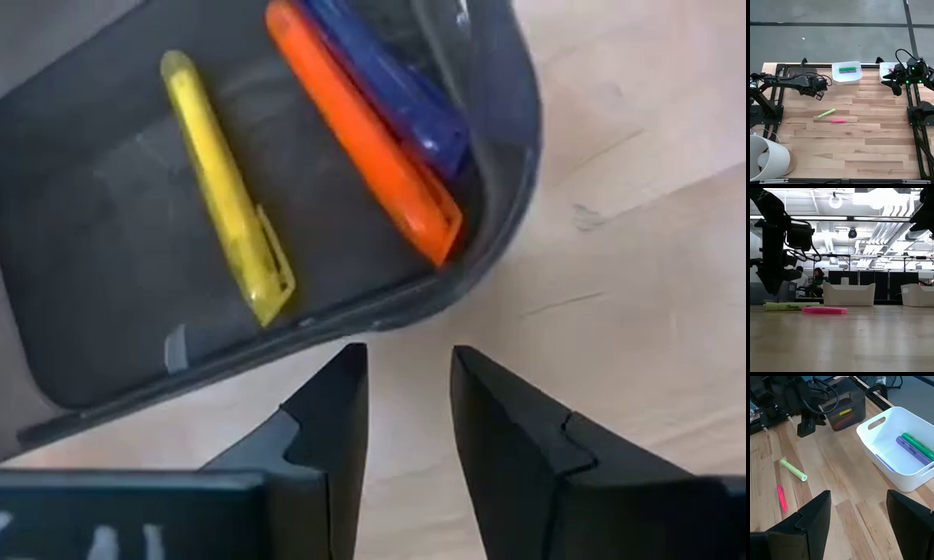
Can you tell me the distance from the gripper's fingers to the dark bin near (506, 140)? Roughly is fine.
7 cm
